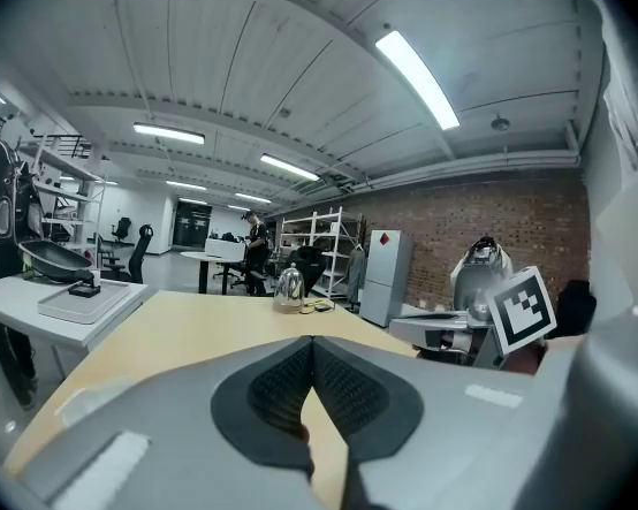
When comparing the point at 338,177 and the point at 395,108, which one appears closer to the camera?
the point at 395,108

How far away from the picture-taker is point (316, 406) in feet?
0.96

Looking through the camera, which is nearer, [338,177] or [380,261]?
[380,261]

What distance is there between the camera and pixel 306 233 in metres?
4.80

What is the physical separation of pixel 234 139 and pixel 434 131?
125.79 inches

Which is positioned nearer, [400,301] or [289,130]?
[289,130]

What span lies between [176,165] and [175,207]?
170.1 cm

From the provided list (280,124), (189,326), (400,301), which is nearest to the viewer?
(189,326)

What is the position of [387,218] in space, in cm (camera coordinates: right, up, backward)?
(135.2, 72.4, -328.3)

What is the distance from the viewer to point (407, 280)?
9.128 ft

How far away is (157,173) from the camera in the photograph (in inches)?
144.69

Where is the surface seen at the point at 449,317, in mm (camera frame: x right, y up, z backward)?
(173, -82, -194)

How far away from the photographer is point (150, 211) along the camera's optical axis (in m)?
4.00

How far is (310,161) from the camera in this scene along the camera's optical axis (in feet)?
10.99

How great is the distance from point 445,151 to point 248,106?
9.200ft

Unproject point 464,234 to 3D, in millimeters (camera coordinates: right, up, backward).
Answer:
(2144, 302, -2150)

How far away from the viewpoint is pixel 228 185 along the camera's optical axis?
464.1 cm

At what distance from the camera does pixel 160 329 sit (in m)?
0.40

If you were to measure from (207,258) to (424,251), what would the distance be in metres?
3.31

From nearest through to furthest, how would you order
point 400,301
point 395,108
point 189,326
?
point 189,326 < point 395,108 < point 400,301

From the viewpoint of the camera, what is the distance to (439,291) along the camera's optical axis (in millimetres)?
2393

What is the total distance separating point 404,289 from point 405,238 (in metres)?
0.86

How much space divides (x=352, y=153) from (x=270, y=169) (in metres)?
2.09
